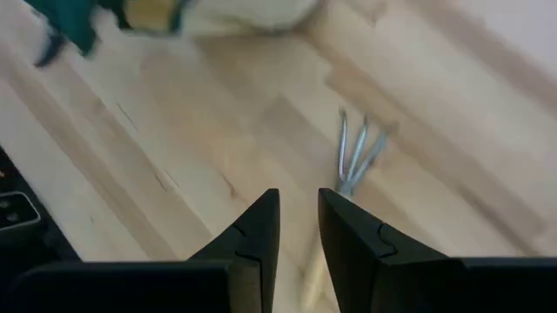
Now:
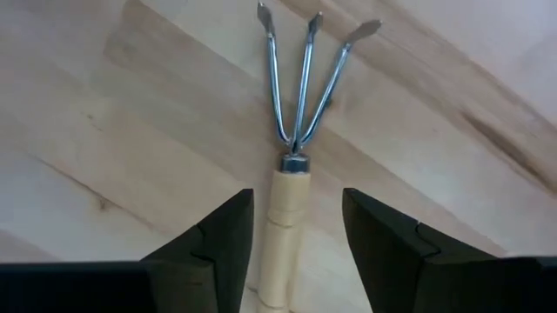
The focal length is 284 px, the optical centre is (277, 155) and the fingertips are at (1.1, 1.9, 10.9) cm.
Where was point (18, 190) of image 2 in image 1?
[196, 178]
